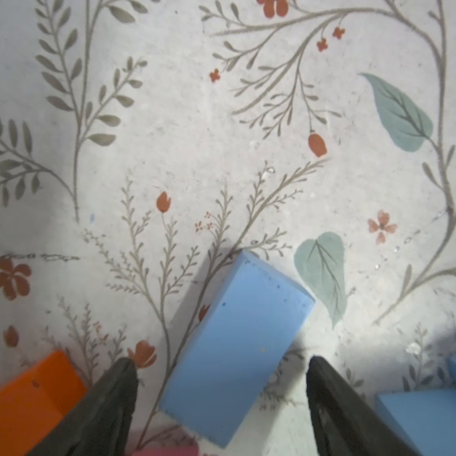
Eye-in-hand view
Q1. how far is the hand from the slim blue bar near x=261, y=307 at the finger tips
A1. 26 millimeters

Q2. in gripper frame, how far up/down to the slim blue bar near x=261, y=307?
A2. up 22 millimeters

